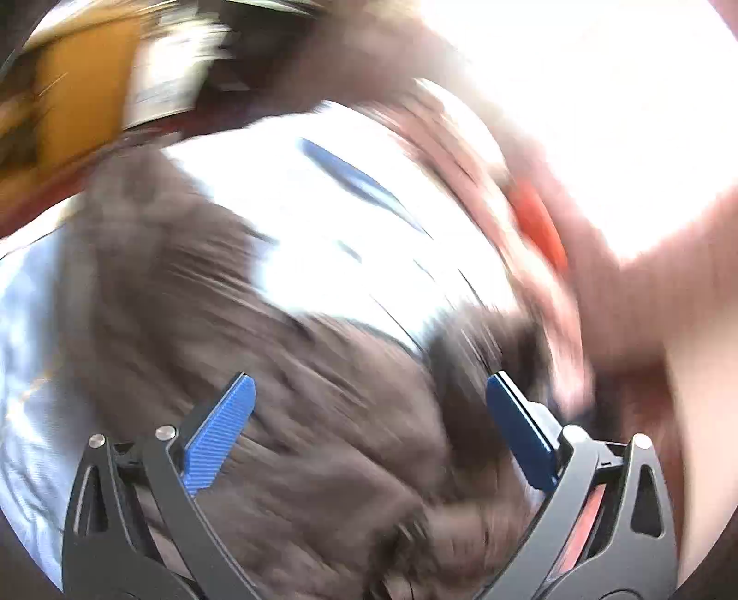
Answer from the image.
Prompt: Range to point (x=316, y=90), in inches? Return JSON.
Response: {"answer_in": 45.7}

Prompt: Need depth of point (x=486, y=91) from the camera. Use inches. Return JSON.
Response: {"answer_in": 39.4}

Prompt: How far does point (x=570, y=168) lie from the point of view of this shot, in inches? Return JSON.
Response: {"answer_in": 39.9}

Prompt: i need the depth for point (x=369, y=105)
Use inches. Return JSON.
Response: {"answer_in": 46.5}

